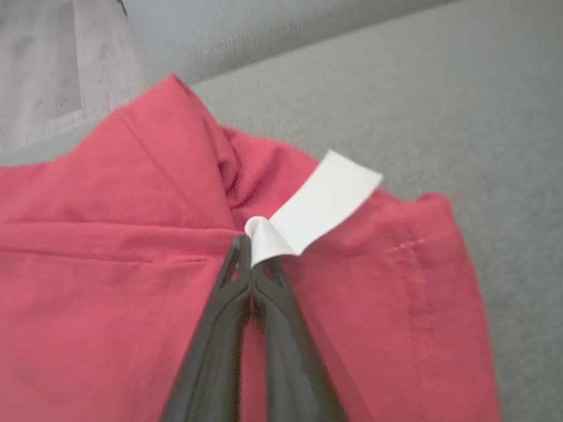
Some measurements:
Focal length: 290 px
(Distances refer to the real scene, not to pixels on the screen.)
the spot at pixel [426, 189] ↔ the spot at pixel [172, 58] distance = 40.4 centimetres
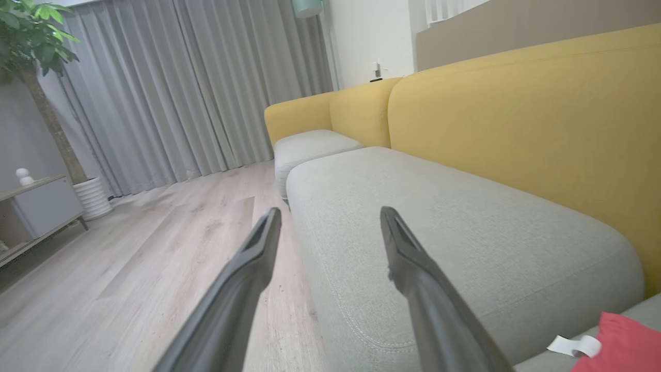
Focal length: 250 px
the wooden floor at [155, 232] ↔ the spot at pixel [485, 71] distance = 208.6 centimetres
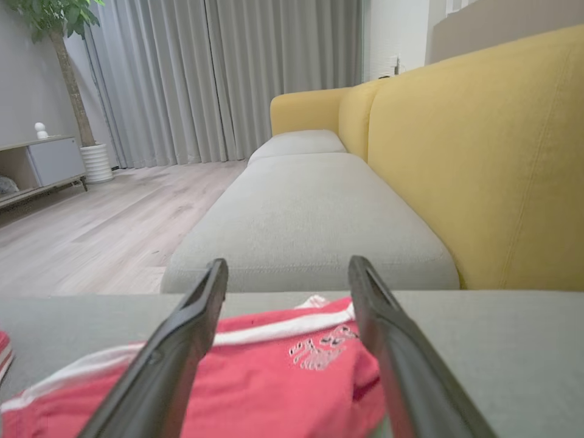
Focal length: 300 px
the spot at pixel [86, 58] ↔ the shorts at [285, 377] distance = 421.7 centimetres
